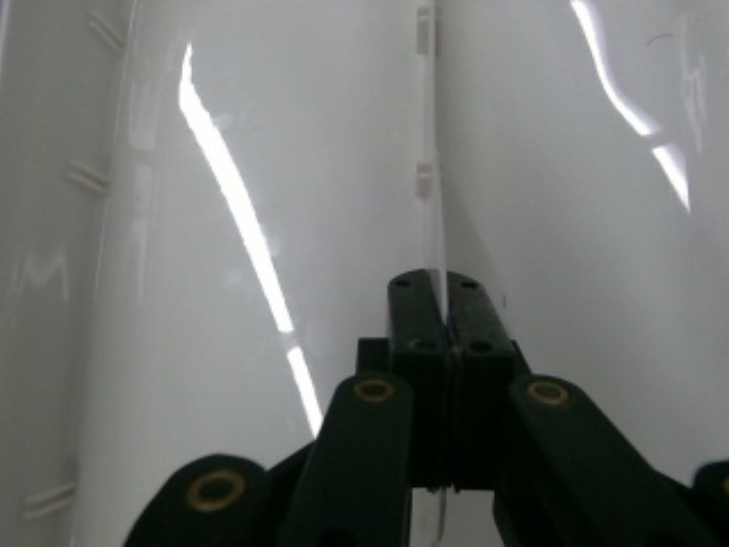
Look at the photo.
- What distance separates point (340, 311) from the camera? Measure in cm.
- I'd estimate 17.2 cm.
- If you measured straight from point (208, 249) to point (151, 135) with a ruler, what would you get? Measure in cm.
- Approximately 5.0 cm.
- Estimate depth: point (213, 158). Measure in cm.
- It's roughly 18.4 cm from the lens.
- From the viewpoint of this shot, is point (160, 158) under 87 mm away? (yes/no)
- no
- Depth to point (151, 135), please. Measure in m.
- Estimated at 0.187 m.
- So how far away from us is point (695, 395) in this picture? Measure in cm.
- I'd say 15.2 cm.
